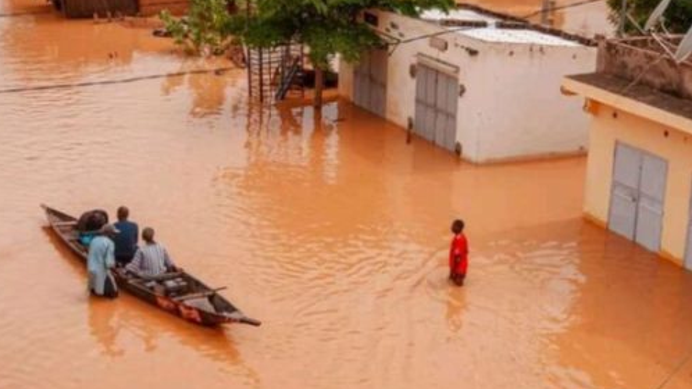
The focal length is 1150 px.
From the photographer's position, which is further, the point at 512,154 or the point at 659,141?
the point at 512,154

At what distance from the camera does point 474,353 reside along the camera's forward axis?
1498cm

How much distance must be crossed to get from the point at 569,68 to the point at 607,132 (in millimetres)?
4010

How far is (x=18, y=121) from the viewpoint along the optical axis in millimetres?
25361

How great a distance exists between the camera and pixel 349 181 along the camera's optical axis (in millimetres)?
22113

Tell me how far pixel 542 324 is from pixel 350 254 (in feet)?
11.8

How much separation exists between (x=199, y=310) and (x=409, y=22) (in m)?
11.6

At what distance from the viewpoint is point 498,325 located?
52.0ft

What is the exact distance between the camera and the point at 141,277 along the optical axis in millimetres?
16398

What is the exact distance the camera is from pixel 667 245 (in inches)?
708

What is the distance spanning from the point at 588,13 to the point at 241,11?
1755cm

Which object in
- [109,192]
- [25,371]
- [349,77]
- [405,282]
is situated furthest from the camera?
[349,77]

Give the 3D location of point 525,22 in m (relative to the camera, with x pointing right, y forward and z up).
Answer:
(3.94, 25.50, 3.77)

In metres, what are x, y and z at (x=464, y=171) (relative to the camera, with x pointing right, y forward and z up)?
(2.32, 22.70, 0.45)

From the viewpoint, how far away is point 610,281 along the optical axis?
17429 millimetres

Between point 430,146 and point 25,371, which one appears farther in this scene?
point 430,146

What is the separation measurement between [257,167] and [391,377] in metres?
9.29

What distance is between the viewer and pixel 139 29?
123ft

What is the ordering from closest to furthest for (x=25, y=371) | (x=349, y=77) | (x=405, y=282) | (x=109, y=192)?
(x=25, y=371) → (x=405, y=282) → (x=109, y=192) → (x=349, y=77)

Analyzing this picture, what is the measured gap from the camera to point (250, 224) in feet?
64.2

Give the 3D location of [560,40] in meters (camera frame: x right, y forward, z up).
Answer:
(4.38, 23.78, 3.14)

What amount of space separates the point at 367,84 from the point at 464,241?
11.0 m

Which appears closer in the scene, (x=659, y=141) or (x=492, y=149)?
(x=659, y=141)
